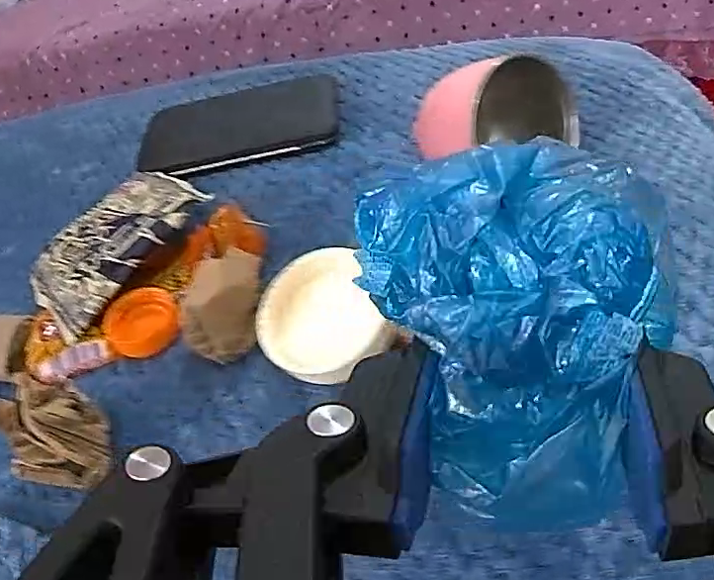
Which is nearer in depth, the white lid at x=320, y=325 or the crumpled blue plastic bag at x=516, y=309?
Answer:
The crumpled blue plastic bag.
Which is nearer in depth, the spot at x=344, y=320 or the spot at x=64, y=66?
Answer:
The spot at x=344, y=320.
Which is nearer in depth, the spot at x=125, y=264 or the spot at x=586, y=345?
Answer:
The spot at x=586, y=345.
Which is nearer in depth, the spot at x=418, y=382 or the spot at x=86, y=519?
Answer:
The spot at x=86, y=519.
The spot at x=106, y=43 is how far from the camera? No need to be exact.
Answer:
100 centimeters.
